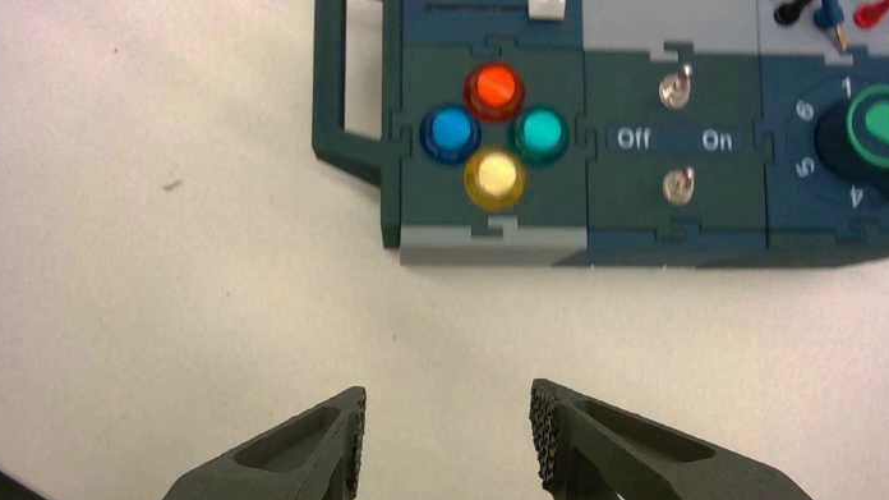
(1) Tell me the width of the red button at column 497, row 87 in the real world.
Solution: Something like 3.2 cm.
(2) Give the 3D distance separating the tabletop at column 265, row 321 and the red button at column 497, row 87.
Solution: It comes to 20.6 cm.
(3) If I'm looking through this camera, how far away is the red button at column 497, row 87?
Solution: About 28.2 cm.
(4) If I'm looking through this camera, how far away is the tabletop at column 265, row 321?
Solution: That's 36.4 cm.
